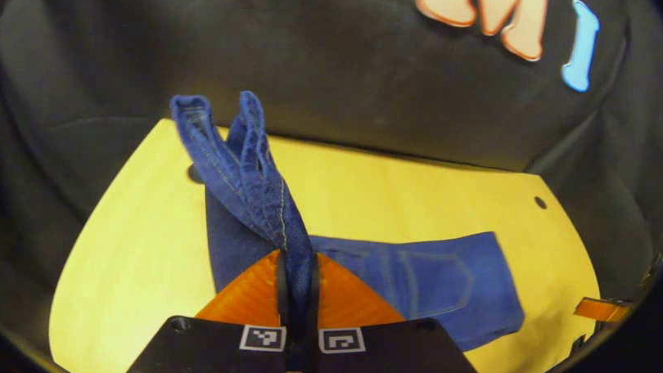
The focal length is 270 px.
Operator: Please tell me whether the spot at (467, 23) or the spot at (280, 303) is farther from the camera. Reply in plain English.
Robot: Comparing the spot at (280, 303) and the spot at (467, 23), the more distant object is the spot at (467, 23).
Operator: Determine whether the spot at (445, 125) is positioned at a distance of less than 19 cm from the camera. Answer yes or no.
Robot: No.
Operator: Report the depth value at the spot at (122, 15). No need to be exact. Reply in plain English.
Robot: The spot at (122, 15) lies at roughly 21 cm from the camera.
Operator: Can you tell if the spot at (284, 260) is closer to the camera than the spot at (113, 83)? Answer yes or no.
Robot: Yes.
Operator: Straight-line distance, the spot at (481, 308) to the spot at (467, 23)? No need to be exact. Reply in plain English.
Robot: The distance separating the spot at (481, 308) and the spot at (467, 23) is roughly 45 cm.
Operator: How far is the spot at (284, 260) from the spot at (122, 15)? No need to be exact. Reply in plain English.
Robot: The distance of the spot at (284, 260) from the spot at (122, 15) is about 45 cm.
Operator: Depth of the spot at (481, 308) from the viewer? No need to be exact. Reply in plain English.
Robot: The spot at (481, 308) appears at a camera distance of 27 cm.
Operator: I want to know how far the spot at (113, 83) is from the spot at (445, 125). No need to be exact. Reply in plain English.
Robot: Taking depth into account, the spot at (113, 83) and the spot at (445, 125) are 61 cm apart.
